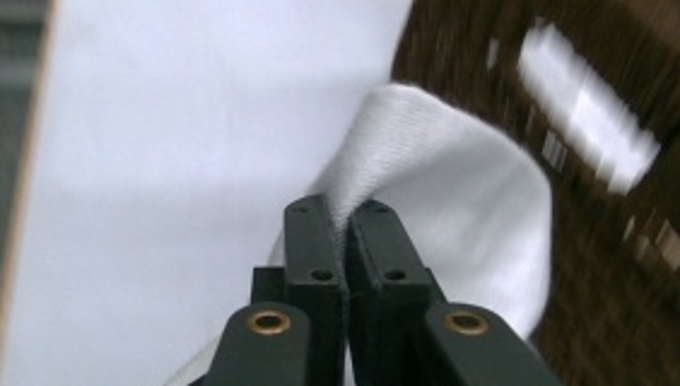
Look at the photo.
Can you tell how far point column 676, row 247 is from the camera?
approximately 16.6cm
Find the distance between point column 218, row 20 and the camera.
approximately 34.4cm
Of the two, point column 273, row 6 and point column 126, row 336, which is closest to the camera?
point column 126, row 336
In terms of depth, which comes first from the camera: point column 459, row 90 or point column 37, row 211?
point column 37, row 211
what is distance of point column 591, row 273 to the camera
approximately 19.4cm
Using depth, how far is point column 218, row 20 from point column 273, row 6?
approximately 4.6cm
